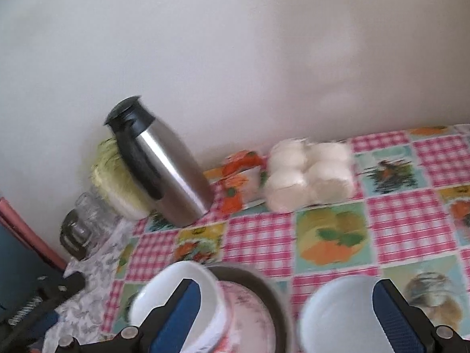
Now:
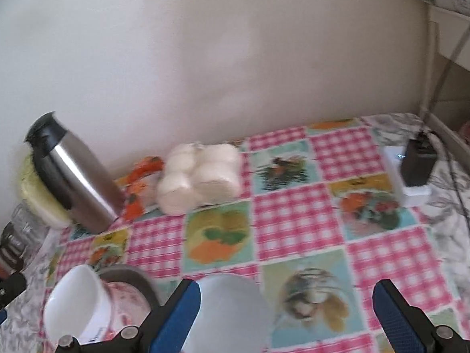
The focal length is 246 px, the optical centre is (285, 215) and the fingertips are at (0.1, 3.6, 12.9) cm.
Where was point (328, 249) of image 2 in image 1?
[444, 253]
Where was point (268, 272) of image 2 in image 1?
[389, 275]
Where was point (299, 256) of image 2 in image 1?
[417, 260]
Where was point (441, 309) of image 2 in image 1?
out of view
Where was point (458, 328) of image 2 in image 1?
out of view
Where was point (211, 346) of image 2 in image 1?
[336, 351]
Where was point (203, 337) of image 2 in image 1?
[327, 341]
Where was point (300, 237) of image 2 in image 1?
[416, 241]
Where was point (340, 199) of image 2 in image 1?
[449, 205]
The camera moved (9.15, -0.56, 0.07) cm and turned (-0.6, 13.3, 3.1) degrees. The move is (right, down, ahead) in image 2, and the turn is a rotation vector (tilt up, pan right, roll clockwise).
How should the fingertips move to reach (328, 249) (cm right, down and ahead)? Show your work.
Match in image 1: (444, 253)
Lens distortion: too large to triangulate
Depth by eye: about 32.7 cm
Right of the camera: about 5.9 cm
Down from the camera: about 4.6 cm
Offset = (right, down, depth) - fingertips = (5.9, 4.6, 32.7) - (0.1, 3.6, 12.9) = (5.8, 1.0, 19.8) cm
Between the fingers? no
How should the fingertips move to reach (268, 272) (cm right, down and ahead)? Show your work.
Match in image 1: (389, 275)
Lens distortion: too large to triangulate
Depth by eye: about 32.1 cm
Right of the camera: about -2.2 cm
Down from the camera: about 7.6 cm
Offset = (right, down, depth) - fingertips = (-2.2, 7.6, 32.1) - (0.1, 3.6, 12.9) = (-2.3, 4.0, 19.2) cm
Between the fingers? no
